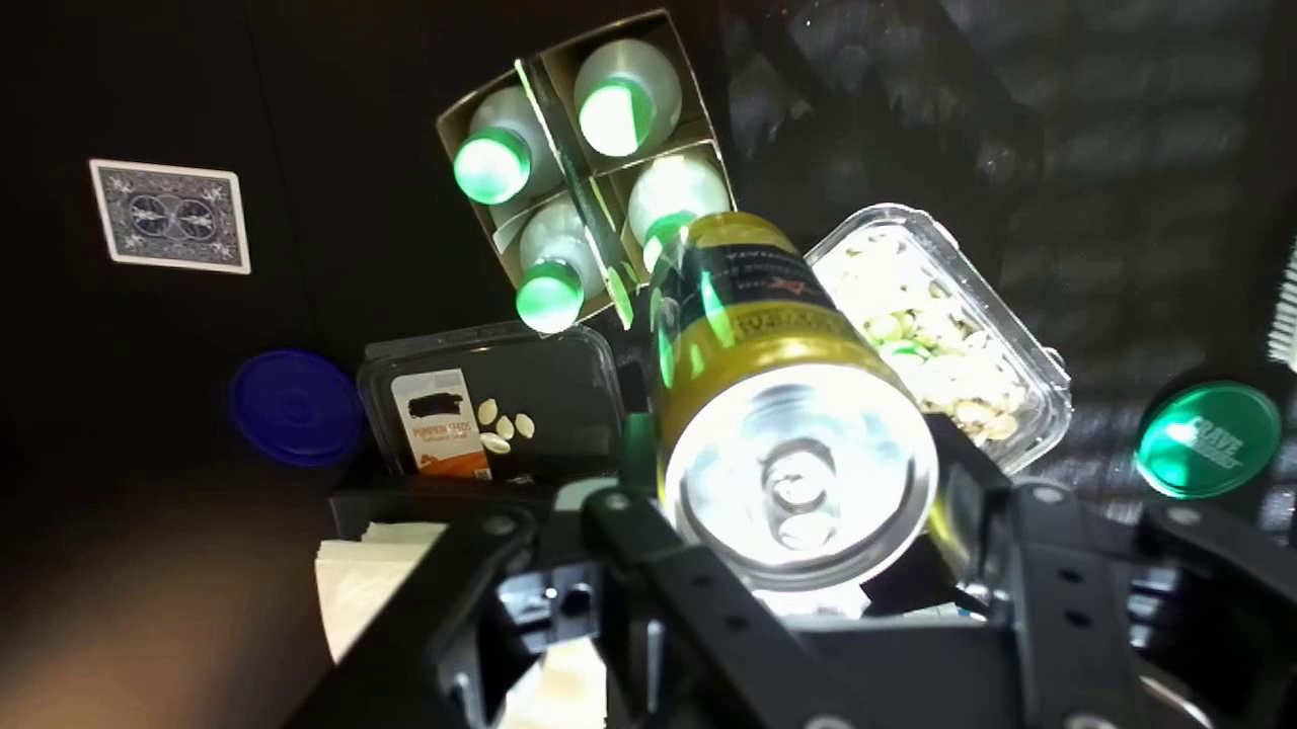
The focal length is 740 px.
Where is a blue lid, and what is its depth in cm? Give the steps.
Position in the image: (295, 406)
Opposite edges: (230, 408), (359, 408)
Size in the image = 359 - 230 = 129 px
Physical size ≈ 9.1 cm
Distance from the camera = focal length × physical size / size in the image = 740 × 9.1 / 129 = 52.2 cm
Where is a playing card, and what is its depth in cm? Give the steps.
Position in the image: (168, 206)
Opposite edges: (99, 209), (243, 223)
Size in the image = √((243 - 99)² + (223 - 209)²) = 145 px
Physical size ≈ 9.2 cm
Distance from the camera = focal length × physical size / size in the image = 740 × 9.2 / 145 = 47.0 cm
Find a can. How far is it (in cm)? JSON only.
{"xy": [798, 452], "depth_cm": 14.4}
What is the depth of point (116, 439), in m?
0.54
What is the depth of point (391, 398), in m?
0.51
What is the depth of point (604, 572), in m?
0.12
